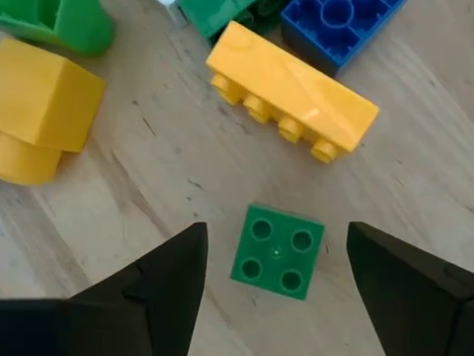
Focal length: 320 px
Q: To put the yellow brick at (322, 114) at the image centre by sliding the object itself, should it move left or right?
A: left
Q: If this image were displayed normally, would the yellow brick at (322, 114) show up on the left or right half?
A: right
